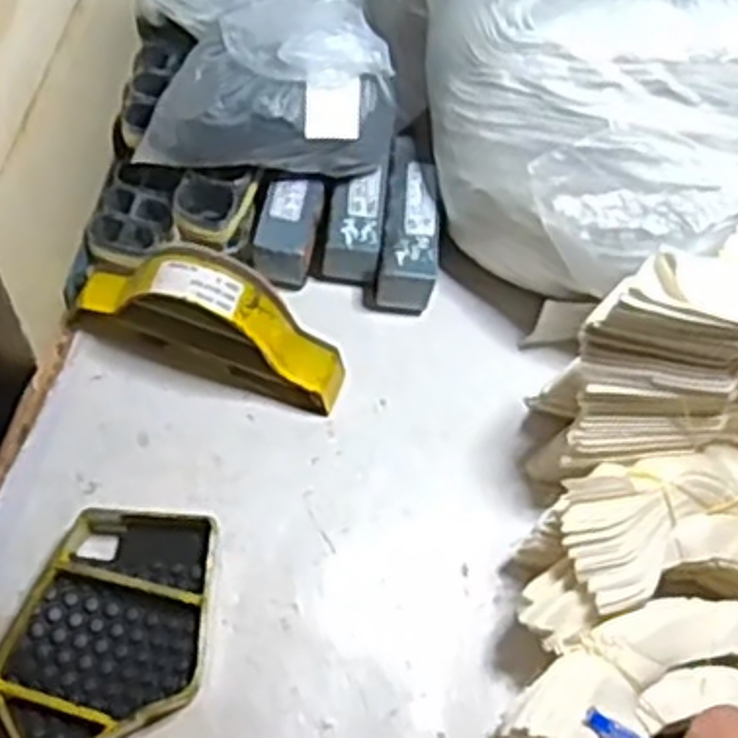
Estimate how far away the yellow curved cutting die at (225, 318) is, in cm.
62.4
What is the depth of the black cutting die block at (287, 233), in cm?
66.8
